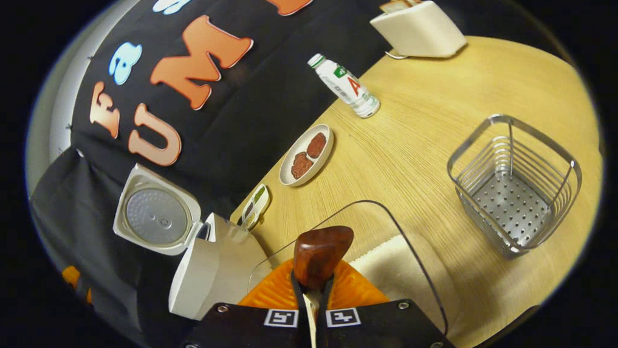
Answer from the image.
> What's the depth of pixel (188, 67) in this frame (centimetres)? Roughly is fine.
51 centimetres or so.
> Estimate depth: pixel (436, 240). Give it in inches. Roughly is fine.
It's roughly 6 inches from the lens.
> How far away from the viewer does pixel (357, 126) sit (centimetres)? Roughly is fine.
I'd say 42 centimetres.
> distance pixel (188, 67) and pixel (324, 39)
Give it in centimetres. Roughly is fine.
About 52 centimetres apart.
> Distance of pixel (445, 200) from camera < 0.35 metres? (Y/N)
Y
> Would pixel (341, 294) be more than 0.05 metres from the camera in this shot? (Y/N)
Y
